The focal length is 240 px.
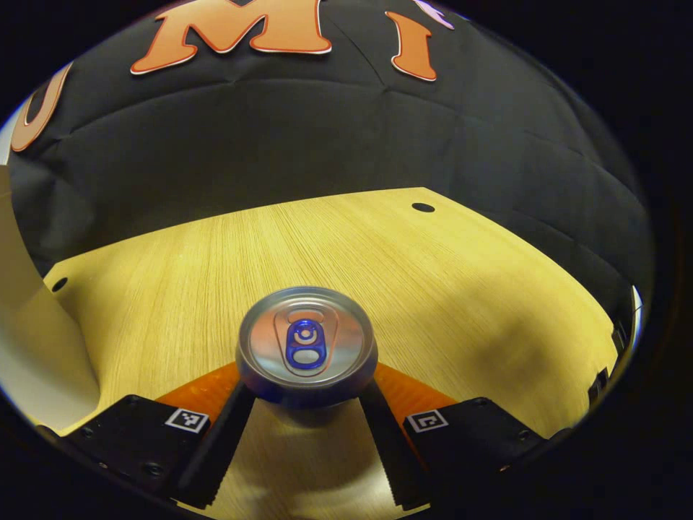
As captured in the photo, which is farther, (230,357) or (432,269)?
(432,269)

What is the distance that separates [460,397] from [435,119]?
1.872 ft

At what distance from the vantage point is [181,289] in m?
0.261

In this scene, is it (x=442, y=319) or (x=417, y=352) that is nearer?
(x=417, y=352)

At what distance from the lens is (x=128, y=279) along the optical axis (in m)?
0.261

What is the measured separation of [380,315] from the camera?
0.830 feet

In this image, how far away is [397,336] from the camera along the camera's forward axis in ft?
0.749

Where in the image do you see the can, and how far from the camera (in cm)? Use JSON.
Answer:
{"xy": [306, 347], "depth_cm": 8.9}

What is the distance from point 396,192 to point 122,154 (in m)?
0.653

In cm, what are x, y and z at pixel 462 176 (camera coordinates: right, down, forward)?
(36.1, -27.8, 59.4)

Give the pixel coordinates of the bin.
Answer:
[11, 317]

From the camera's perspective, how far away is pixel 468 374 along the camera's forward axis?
0.609ft

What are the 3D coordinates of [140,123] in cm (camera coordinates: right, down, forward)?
(-34.8, -29.1, 21.3)

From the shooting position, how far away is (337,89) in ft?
1.178

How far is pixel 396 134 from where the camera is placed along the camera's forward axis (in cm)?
45.5

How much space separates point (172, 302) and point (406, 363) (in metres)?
0.296

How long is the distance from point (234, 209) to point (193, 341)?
1.240 feet

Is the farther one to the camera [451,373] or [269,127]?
[269,127]

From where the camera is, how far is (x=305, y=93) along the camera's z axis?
34.8 cm
